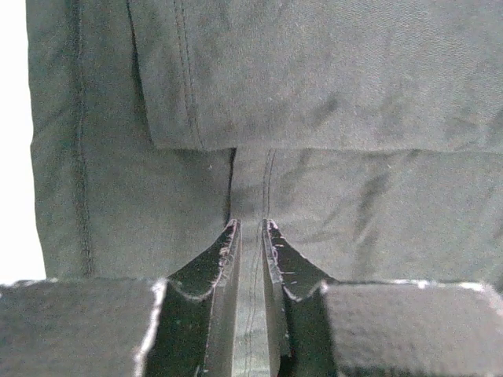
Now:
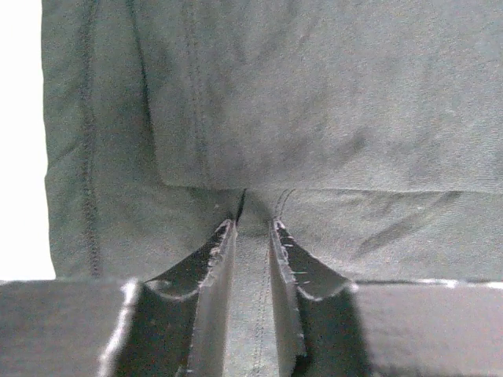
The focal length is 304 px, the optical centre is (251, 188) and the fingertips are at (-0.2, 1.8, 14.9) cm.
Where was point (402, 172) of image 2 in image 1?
[370, 131]
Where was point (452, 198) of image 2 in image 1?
[413, 156]
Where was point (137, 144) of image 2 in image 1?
[128, 109]
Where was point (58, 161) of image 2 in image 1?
[45, 128]
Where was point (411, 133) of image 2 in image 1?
[377, 96]
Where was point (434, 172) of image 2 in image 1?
[398, 131]
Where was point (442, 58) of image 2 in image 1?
[399, 30]
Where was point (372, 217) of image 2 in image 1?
[347, 175]
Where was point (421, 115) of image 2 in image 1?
[385, 81]
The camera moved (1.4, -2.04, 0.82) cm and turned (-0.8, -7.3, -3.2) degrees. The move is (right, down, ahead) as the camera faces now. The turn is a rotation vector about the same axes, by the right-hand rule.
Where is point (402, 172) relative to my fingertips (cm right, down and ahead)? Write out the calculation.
Match in image 1: (370, 131)
Lens distortion: small
Without the rotation = (370, 131) rotated by (0.8, 7.3, 3.2) degrees = (421, 131)
Shift in y = 131 - 172 = -41 px
Pixels from centre = 131 - 188 = -57 px
Depth = (focal length * move down - pixels from centre * move ahead) / shift = (304 * (-2.04) - (-57) * 0.82) / (-41) = (-620.16 - (-46.74)) / (-41) = -573.42 / (-41) = 14.0 cm
Right of the camera = (x - centre x) * depth / focal length = (402 - 251) * 14.0 / 304 = 7.0 cm
Down from the camera = (y - centre y) * depth / focal length = (172 - 188) * 14.0 / 304 = -0.7 cm
From the fingertips = (right, down, depth) - fingertips = (7.0, -0.7, 14.0) - (-0.2, 1.8, 14.9) = (7.2, -2.5, -0.9) cm
If I closed now, would that point be between the fingertips? no
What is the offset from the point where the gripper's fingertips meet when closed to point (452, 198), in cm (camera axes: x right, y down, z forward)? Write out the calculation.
Match in image 1: (413, 156)
Lens distortion: small
Without the rotation = (413, 156) rotated by (0.8, 7.3, 3.2) degrees = (469, 160)
Shift in y = 160 - 198 = -38 px
Pixels from centre = 160 - 188 = -28 px
Depth = (focal length * move down - pixels from centre * move ahead) / shift = (304 * (-2.04) - (-28) * 0.82) / (-38) = (-620.16 - (-22.96)) / (-38) = -597.2 / (-38) = 15.7 cm
Right of the camera ~ 10.6 cm
Down from the camera ~ 0.5 cm
From the fingertips = (right, down, depth) - fingertips = (10.6, 0.5, 15.7) - (-0.2, 1.8, 14.9) = (10.8, -1.3, 0.8) cm
If I closed now, would that point be between the fingertips? no
